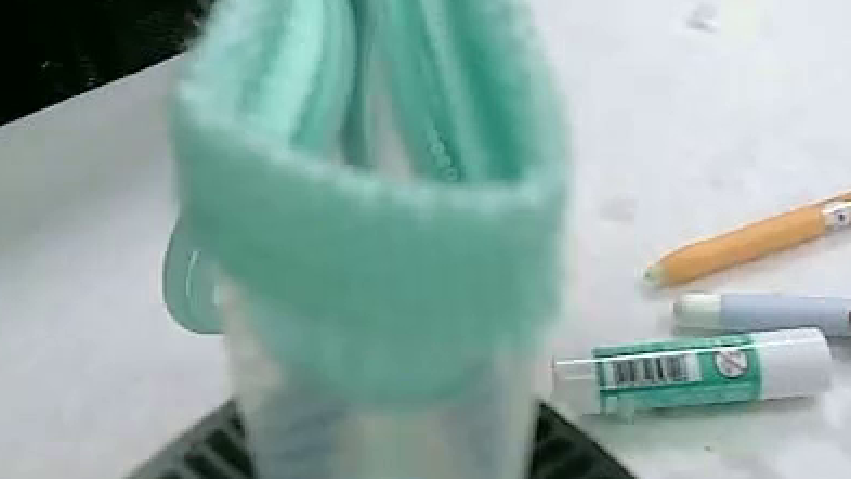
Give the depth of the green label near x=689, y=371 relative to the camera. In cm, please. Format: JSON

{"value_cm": 29.1}

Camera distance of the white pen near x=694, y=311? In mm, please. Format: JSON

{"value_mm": 318}

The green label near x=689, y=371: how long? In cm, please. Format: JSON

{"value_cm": 4.8}

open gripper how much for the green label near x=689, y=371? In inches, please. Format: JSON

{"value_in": 0.7}

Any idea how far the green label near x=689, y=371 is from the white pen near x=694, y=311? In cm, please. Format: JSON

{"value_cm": 3.2}

